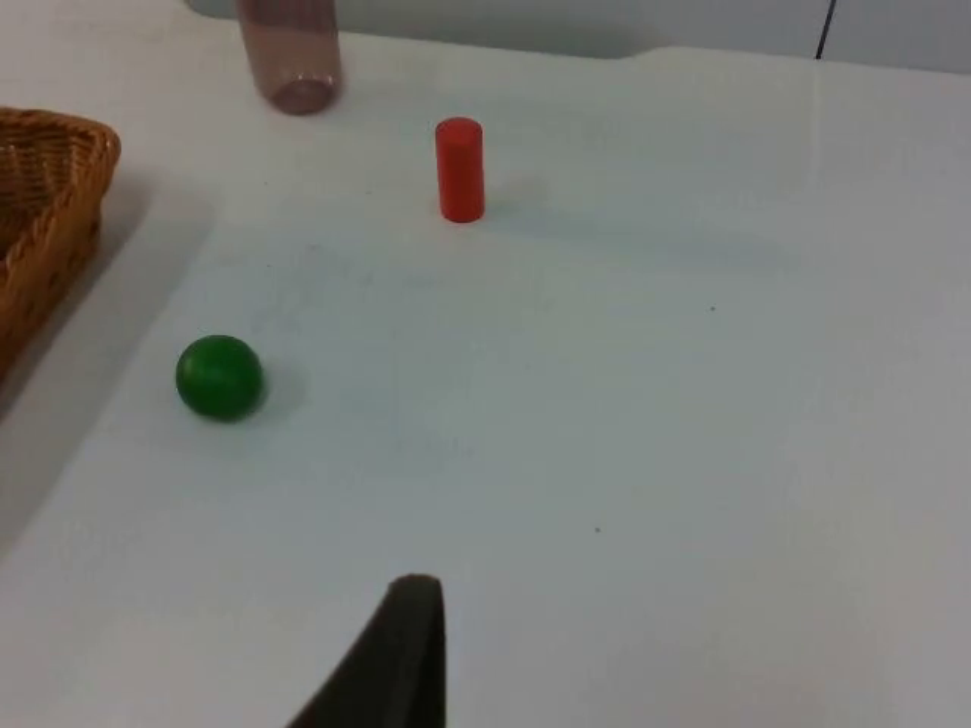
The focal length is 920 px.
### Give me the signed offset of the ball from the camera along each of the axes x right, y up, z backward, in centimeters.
(-13.4, 0.7, -47.5)

